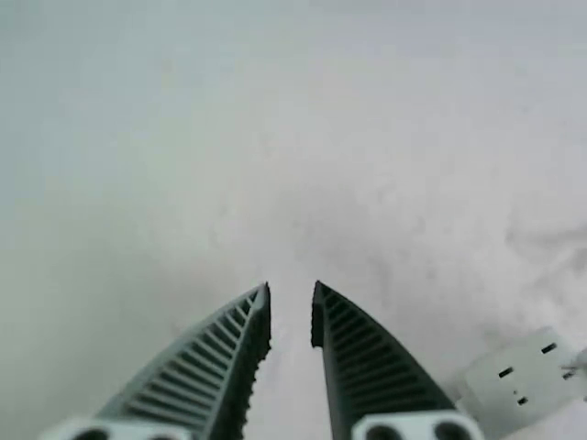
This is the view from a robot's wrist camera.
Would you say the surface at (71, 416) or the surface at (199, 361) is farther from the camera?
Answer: the surface at (71, 416)
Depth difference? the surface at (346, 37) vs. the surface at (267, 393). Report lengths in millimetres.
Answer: 83 millimeters
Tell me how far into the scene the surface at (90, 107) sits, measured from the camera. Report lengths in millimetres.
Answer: 263 millimeters
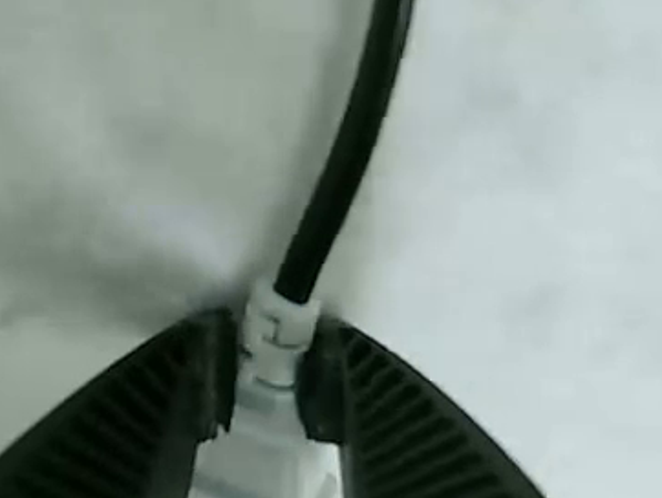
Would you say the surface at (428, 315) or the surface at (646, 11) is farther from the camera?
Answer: the surface at (428, 315)
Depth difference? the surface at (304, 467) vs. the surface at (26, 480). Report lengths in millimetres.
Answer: 47 millimeters
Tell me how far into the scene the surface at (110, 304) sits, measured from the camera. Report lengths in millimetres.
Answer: 132 millimeters
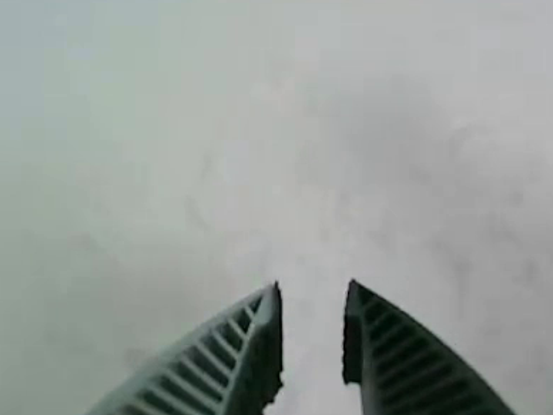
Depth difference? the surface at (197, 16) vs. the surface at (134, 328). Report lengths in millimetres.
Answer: 46 millimeters
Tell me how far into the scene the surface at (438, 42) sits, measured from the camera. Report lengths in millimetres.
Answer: 235 millimeters
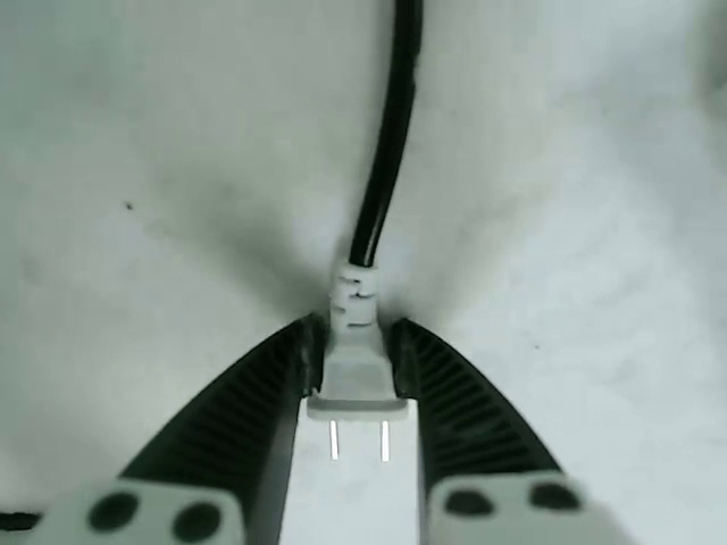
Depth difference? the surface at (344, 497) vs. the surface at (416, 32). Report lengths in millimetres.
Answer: 77 millimeters
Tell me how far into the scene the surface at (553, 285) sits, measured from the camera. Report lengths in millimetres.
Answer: 105 millimeters
